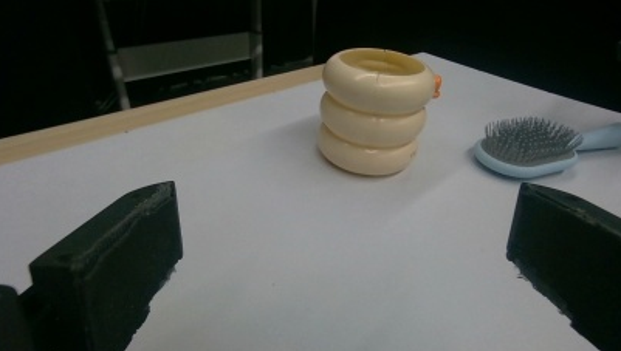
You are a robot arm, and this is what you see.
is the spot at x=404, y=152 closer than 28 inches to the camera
Yes

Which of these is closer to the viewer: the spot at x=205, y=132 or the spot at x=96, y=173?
The spot at x=96, y=173

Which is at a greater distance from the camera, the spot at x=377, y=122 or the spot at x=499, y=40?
The spot at x=499, y=40

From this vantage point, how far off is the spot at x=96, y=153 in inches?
~12.7 inches

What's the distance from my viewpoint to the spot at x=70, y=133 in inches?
~15.0 inches

